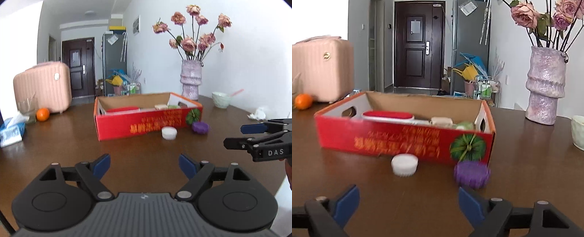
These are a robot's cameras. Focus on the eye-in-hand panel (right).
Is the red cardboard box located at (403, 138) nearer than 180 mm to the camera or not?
no
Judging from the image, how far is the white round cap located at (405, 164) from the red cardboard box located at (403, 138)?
roughly 46 mm
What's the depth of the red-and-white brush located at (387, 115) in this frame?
roughly 502 mm
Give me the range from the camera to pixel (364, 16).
roughly 3097 mm
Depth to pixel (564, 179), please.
roughly 331 mm
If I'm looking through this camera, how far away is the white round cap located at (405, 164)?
roughly 319 mm
